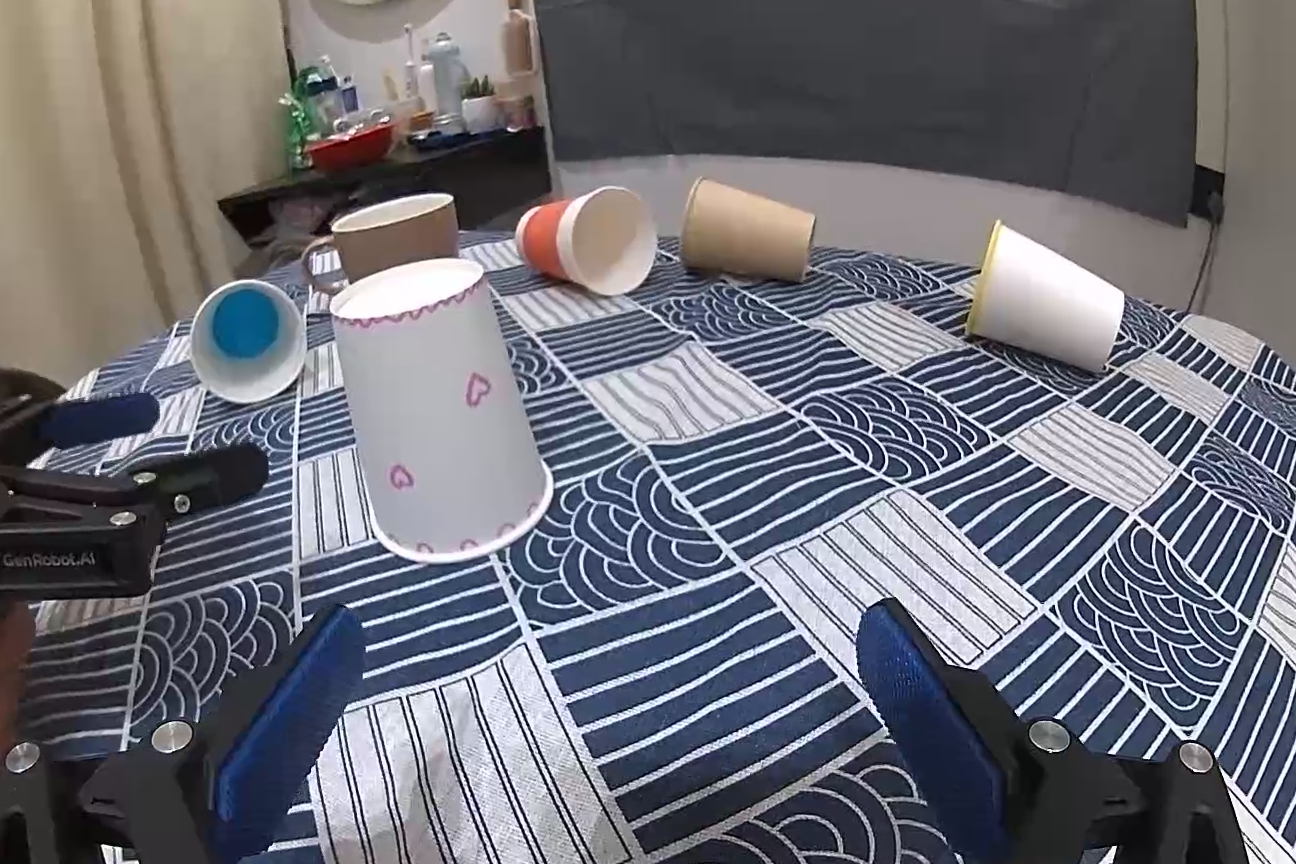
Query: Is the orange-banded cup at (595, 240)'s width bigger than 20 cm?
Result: No.
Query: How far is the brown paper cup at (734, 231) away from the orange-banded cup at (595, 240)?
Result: 9.6 cm.
